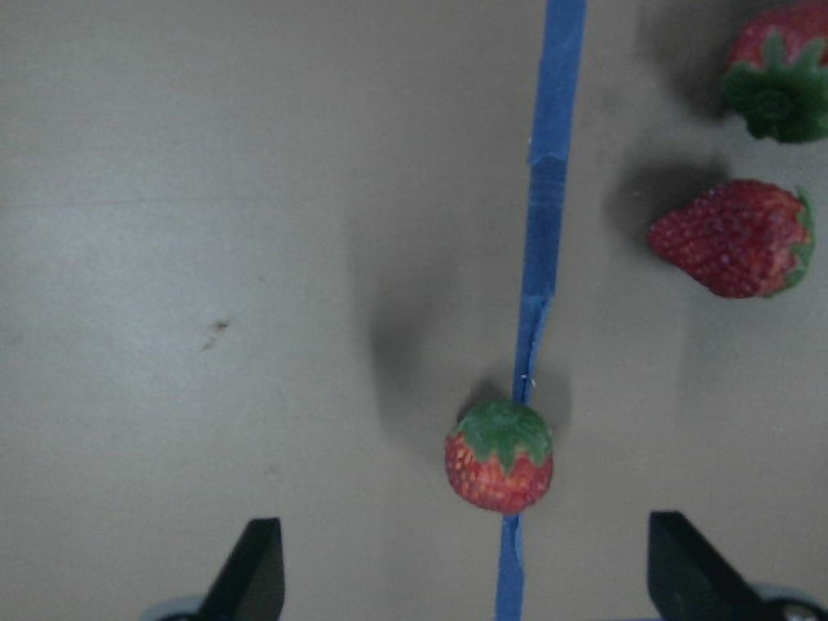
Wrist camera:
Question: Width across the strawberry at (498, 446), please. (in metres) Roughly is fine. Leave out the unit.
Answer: 0.03

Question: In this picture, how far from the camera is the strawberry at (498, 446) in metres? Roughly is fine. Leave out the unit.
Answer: 0.17

